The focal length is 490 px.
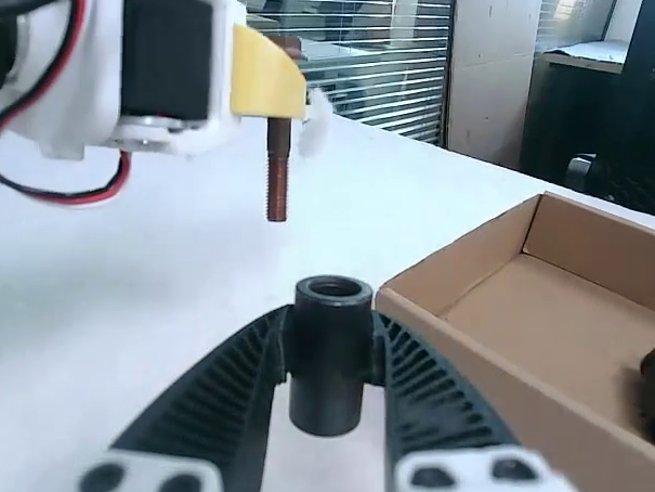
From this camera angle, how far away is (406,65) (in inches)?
37.05

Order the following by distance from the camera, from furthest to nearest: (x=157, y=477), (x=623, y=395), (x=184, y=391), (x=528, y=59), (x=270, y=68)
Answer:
(x=528, y=59), (x=623, y=395), (x=270, y=68), (x=184, y=391), (x=157, y=477)

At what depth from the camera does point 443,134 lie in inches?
40.68

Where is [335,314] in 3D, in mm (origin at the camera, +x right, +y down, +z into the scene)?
(2, 16, 115)

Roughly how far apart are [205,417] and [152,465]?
0.015 metres

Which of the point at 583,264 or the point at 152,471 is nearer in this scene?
the point at 152,471

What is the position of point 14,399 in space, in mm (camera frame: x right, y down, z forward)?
(-121, 59, 193)

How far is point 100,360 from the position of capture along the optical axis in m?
0.213

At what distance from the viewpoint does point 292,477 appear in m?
0.169

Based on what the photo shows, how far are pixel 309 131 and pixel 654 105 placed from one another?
23.40 inches

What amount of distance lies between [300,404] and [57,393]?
4.88 inches

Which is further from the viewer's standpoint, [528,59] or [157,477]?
[528,59]

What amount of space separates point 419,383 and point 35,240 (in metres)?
0.275

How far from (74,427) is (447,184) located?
0.316 meters

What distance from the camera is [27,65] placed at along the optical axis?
10.8cm

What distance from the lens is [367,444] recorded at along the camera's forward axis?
182mm

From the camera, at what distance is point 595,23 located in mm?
1326

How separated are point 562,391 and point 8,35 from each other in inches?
8.78

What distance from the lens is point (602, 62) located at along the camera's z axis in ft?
3.708

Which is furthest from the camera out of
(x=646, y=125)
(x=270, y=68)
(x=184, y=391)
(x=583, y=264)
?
(x=646, y=125)

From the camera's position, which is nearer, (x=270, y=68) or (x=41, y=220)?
(x=270, y=68)

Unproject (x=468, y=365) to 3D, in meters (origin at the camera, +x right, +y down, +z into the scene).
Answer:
(0.047, 0.040, 0.161)

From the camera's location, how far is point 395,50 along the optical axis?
92.2 centimetres
